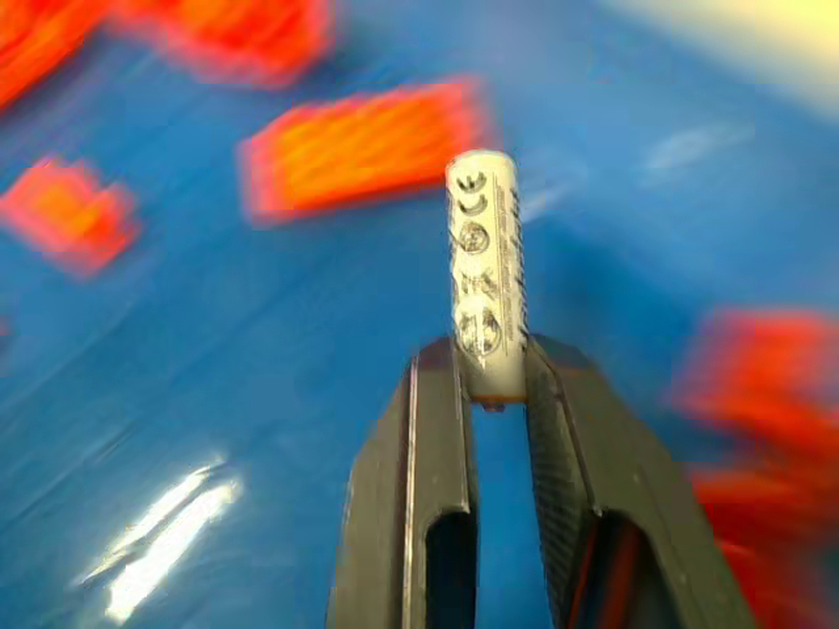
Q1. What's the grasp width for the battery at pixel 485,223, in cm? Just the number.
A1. 1.3

